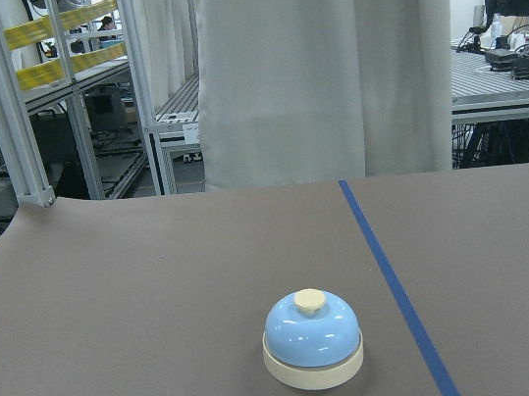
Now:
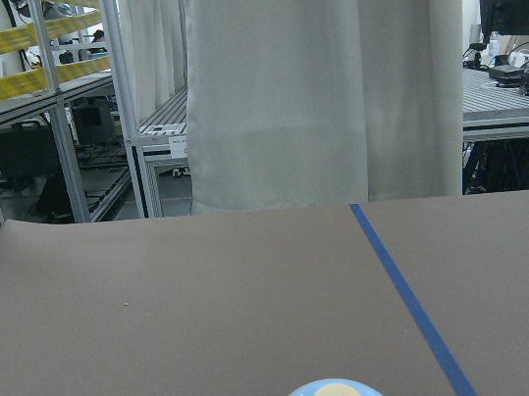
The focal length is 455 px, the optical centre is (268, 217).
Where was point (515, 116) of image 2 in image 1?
[503, 99]
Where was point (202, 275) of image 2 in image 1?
[218, 236]
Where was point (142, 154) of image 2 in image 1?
[159, 140]
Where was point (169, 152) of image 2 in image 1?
[183, 138]
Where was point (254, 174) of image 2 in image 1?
[261, 157]
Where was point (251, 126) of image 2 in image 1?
[258, 113]
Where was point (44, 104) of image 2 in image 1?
[62, 93]
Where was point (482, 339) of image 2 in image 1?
[425, 274]
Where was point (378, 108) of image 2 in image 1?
[374, 94]
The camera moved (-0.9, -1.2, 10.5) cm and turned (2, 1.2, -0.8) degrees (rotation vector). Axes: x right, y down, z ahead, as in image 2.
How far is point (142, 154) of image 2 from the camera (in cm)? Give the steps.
Match in image 1: (159, 140)
Lens distortion: small
Without the rotation = (159, 140) rotated by (-2, -1.2, 0.8) degrees = (150, 154)
Shift in x = 150 - 142 = 8 px, too small to triangulate
Depth: about 107.9 cm
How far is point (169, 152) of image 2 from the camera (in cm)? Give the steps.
Match in image 1: (183, 138)
Lens distortion: small
Without the rotation = (183, 138) rotated by (-2, -1.2, 0.8) degrees = (175, 153)
Shift in x = 175 - 169 = 6 px, too small to triangulate
Depth: about 107.7 cm
